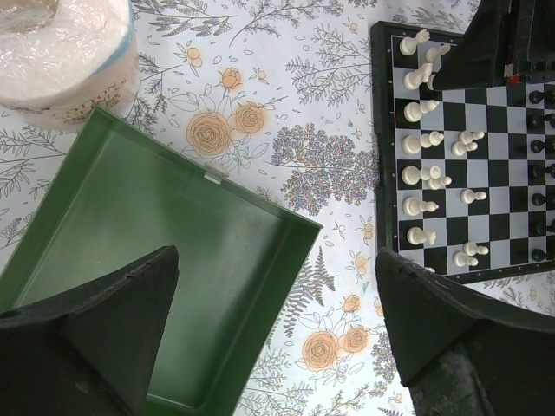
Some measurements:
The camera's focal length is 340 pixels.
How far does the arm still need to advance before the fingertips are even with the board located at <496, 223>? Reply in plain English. Roughly 163 millimeters.
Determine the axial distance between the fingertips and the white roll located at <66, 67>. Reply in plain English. Roughly 86 millimeters.
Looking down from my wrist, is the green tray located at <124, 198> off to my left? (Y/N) Y.
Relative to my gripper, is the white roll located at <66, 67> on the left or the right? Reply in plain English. Left, I think.
